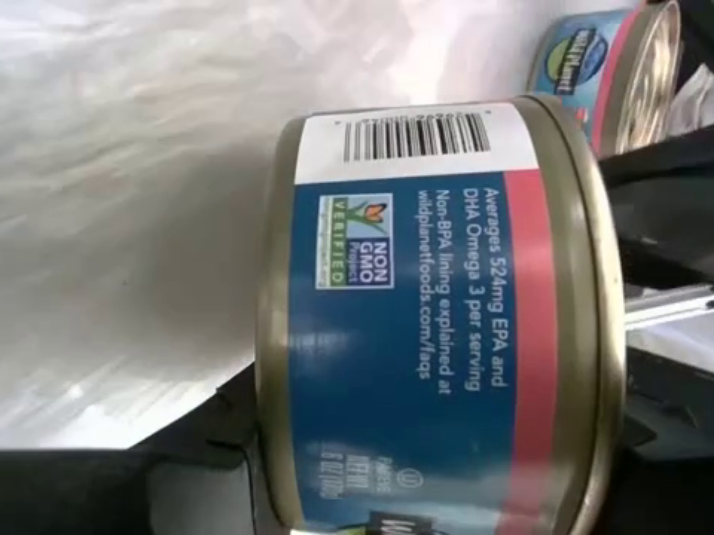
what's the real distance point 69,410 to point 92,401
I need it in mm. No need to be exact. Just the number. 4
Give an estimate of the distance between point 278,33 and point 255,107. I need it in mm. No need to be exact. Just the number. 17
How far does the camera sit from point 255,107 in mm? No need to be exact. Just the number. 106
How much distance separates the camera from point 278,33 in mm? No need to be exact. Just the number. 105
